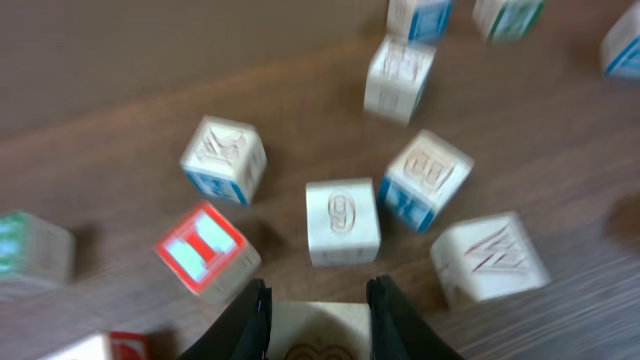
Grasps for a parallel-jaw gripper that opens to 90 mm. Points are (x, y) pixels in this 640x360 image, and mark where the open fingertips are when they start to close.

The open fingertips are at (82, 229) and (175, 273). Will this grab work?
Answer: No

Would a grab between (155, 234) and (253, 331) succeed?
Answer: Yes

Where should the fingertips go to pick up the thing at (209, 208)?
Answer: [[188, 211], [257, 319]]

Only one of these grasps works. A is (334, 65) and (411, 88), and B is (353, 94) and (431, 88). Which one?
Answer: B

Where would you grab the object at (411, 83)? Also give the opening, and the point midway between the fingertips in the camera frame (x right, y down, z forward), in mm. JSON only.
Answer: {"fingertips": [[355, 80], [436, 106]], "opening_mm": 54, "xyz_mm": [47, -55, 204]}

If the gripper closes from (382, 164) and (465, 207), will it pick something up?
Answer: Yes

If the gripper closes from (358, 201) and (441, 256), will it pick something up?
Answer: No

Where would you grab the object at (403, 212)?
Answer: [[378, 176], [451, 220]]

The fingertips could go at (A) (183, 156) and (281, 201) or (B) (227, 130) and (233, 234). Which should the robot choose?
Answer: A

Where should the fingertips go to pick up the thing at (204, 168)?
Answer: [[164, 210], [297, 143]]

